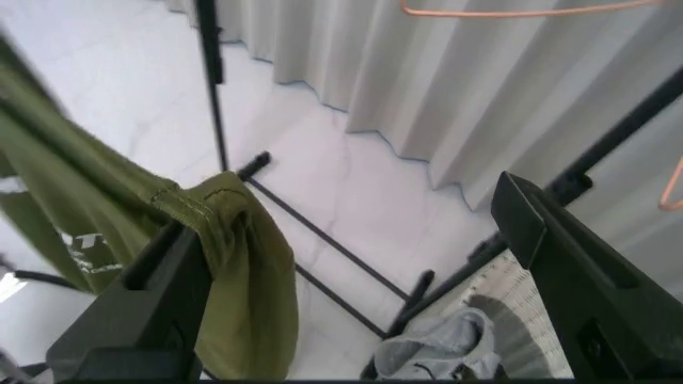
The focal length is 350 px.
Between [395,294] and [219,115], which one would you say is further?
[395,294]

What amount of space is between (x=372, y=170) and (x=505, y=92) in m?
0.556

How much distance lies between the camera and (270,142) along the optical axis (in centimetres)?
137.3

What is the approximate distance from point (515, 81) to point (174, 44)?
146.9cm

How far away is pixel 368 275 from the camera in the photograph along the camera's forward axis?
1122 millimetres

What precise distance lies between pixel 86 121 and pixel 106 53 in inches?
16.43

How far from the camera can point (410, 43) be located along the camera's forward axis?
115.9cm

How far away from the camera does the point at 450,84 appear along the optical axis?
1145 mm

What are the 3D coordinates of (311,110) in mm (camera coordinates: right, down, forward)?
(-115, -354, 1516)

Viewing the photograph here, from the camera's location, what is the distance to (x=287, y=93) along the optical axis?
1.551 meters

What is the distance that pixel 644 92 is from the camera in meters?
0.856

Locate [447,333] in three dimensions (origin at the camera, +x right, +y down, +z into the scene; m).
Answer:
(0.170, 0.219, 0.523)

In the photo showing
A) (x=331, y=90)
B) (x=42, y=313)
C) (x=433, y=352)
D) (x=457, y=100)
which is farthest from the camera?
(x=331, y=90)

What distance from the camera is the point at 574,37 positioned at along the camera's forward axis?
0.865m

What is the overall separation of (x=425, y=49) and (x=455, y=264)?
2.436 feet

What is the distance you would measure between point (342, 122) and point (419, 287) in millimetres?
776

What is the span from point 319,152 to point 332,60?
364 millimetres

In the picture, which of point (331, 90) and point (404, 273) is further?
point (331, 90)

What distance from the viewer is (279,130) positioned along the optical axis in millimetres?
1416

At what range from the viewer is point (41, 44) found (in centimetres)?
144.7

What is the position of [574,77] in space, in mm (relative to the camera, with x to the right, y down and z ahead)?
(639, -305, 909)

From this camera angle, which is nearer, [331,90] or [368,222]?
[368,222]

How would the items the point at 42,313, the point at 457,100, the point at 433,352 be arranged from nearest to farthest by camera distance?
the point at 433,352 < the point at 42,313 < the point at 457,100
